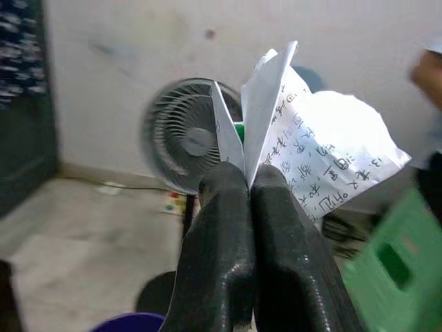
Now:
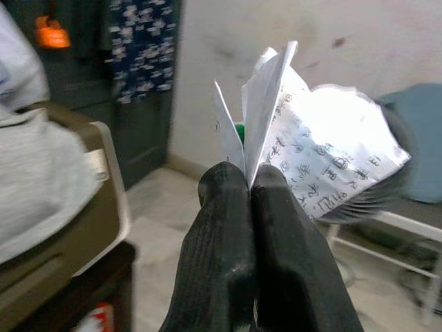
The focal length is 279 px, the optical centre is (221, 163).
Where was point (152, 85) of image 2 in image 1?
[19, 89]
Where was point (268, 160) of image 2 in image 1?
moved
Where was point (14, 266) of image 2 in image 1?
out of view
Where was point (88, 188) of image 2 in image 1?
out of view
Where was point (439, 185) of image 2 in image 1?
hidden
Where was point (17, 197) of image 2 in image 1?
out of view
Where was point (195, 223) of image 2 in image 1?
on the gripper
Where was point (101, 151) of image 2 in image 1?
out of view
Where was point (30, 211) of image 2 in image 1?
out of view
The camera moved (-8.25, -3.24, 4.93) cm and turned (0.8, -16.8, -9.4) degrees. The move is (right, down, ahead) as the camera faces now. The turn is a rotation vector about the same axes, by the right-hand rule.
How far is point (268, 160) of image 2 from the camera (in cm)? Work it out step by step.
Match in image 1: it moved, so can't triangulate
Estimated depth: about 12.0 cm
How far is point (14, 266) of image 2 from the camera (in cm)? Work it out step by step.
Match in image 1: out of view, so can't triangulate
Estimated depth: about 31.5 cm
